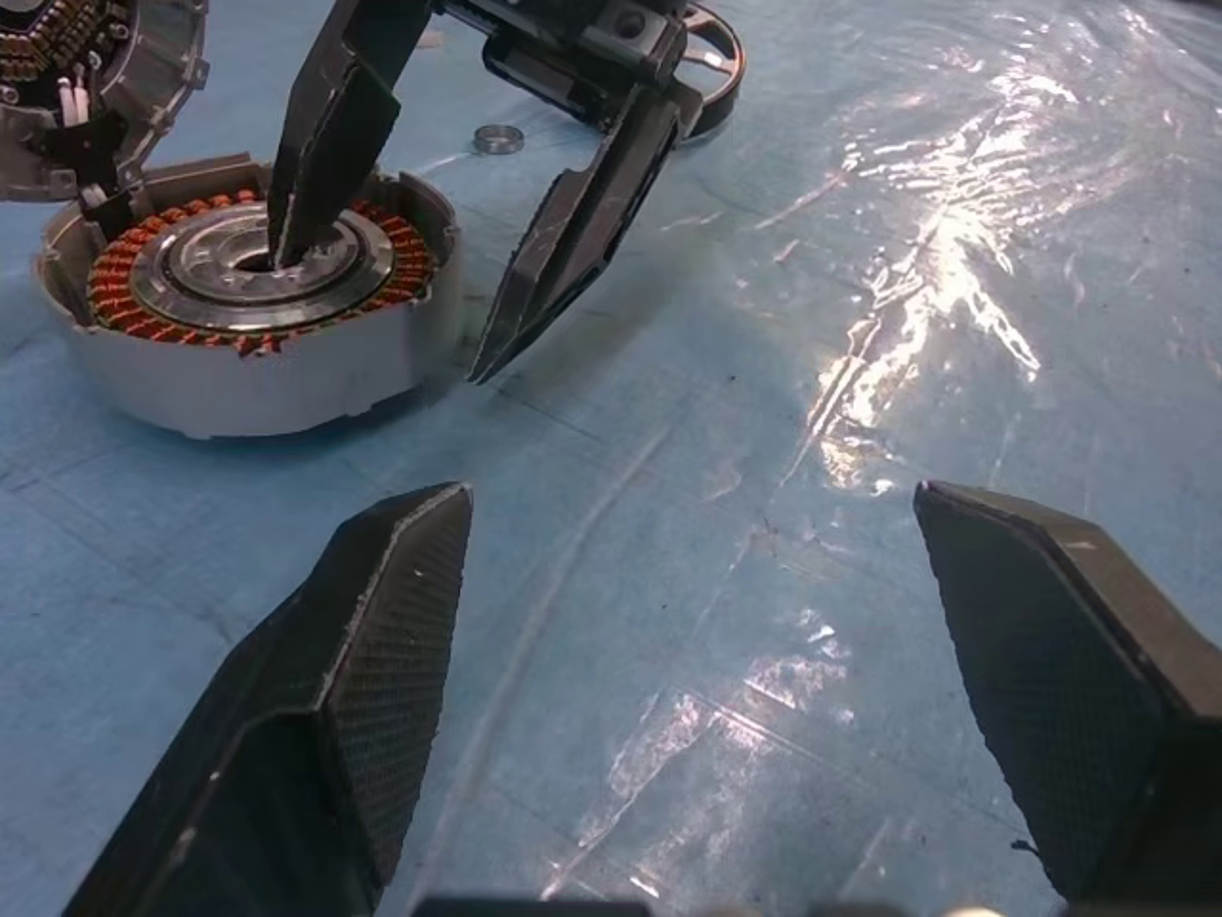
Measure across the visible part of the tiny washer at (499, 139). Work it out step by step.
True span ~ 2.0 cm
Edges: (472, 139), (524, 139)
Apparent span = 524 - 472 = 52 px
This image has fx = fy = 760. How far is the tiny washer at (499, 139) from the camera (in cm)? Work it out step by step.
Depth = focal length * true span / apparent span = 760 * 2.0 / 52 = 29.2 cm
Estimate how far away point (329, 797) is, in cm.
6.3
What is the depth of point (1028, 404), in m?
0.22
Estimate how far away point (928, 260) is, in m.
0.27
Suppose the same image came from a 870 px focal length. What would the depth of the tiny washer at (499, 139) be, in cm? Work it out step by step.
Depth = focal length * true span / apparent span = 870 * 2.0 / 52 = 33.5 cm
